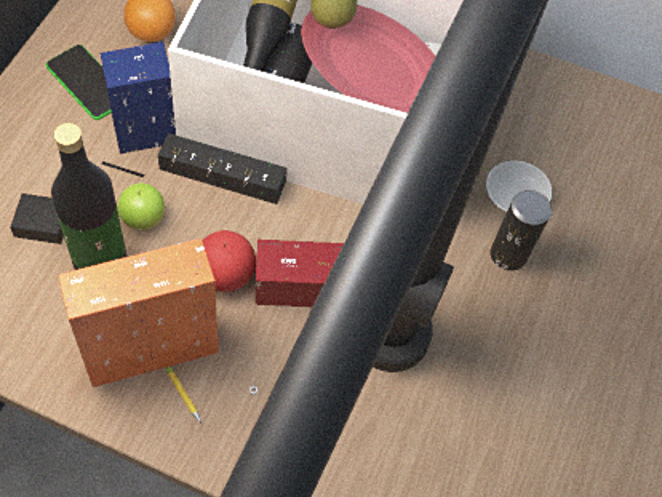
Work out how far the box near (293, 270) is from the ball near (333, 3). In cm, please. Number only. 38
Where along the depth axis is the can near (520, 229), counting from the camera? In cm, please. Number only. 129
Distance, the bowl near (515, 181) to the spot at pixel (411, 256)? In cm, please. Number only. 75
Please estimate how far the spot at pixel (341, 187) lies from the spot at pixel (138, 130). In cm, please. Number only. 31
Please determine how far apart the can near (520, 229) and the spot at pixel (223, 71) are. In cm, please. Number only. 44
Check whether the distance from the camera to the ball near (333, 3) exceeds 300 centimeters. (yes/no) No
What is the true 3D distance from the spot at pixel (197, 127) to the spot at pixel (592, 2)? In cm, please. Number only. 69
